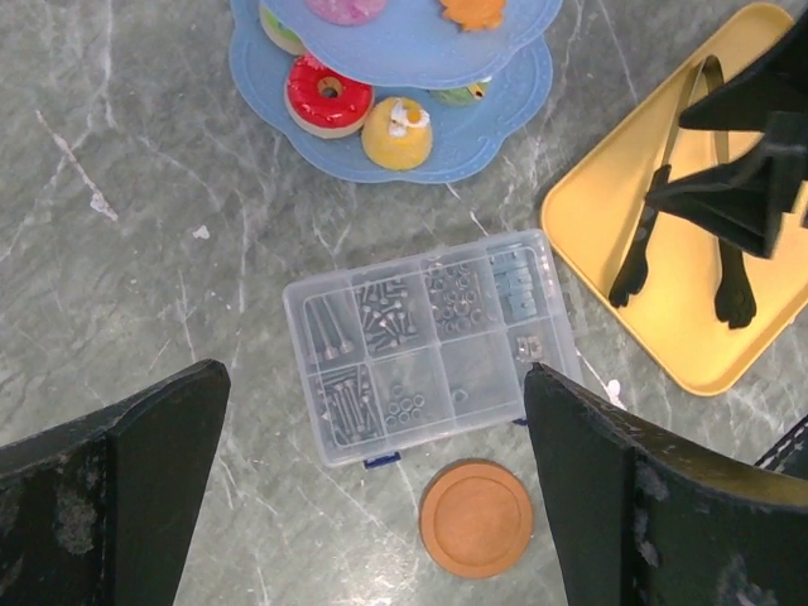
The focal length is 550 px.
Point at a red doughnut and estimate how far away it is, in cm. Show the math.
Position in the image: (327, 100)
Edges: (286, 82), (363, 121)
Size in the image = sqrt((363 - 286)^2 + (121 - 82)^2) = 86 px
Physical size: about 6.3 cm
Depth = focal length * physical size / size in the image = 550 * 6.3 / 86 = 40.3 cm
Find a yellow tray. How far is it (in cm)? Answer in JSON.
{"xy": [702, 352], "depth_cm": 45.9}
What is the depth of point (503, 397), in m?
0.399
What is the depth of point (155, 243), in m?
0.421
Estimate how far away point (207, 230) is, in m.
0.426
